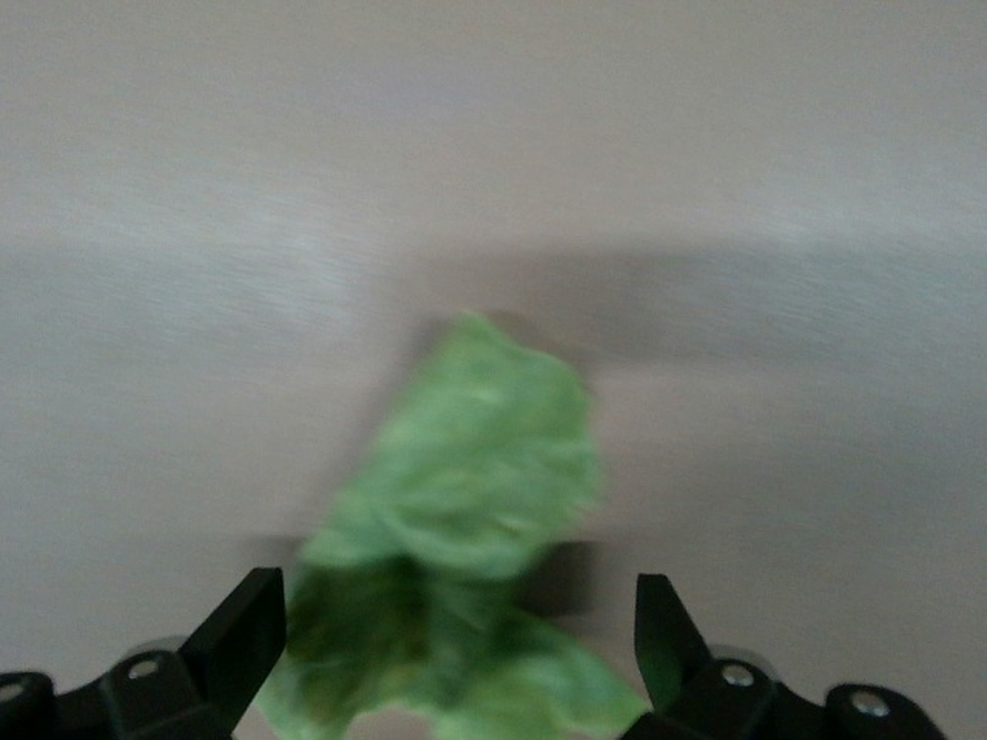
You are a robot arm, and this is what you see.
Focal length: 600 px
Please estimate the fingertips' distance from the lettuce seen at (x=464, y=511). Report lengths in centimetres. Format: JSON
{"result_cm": 3.8}
